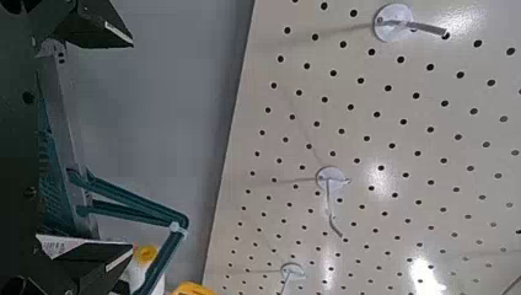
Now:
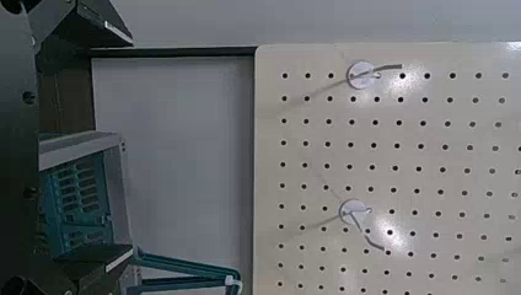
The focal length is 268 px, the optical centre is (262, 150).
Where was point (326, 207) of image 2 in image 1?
[303, 166]
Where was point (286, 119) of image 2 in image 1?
[284, 58]
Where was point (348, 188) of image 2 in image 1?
[332, 154]
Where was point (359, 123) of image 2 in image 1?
[369, 84]
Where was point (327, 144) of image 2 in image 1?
[324, 99]
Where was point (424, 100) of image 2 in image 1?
[459, 75]
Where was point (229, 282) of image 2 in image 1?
[173, 228]
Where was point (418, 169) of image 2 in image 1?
[417, 152]
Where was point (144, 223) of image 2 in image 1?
[115, 133]
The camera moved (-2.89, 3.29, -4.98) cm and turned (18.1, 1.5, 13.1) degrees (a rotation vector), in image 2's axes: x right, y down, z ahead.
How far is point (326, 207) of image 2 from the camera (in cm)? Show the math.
Same point in image 1: (303, 166)
Lens distortion: small
With the camera's turn undone = (303, 166) rotated by (-18.1, -1.5, -13.1) degrees = (311, 245)
Shift in y = 245 - 207 = 38 px
Pixels from centre = 245 - 150 = 95 px
Depth = (focal length * move down - pixels from centre * move ahead) / shift = (268 * 3.29 - 95 * (-4.98)) / 38 = (881.72 - (-473.1)) / 38 = 1354.82 / 38 = 35.7 cm
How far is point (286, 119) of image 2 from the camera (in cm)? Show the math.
Same point in image 1: (284, 58)
Lens distortion: small
With the camera's turn undone = (284, 58) rotated by (-18.1, -1.5, -13.1) degrees = (265, 144)
Shift in y = 144 - 119 = 25 px
Pixels from centre = 144 - 150 = -6 px
Depth = (focal length * move down - pixels from centre * move ahead) / shift = (268 * 3.29 - (-6) * (-4.98)) / 25 = (881.72 - 29.88) / 25 = 851.84 / 25 = 34.1 cm
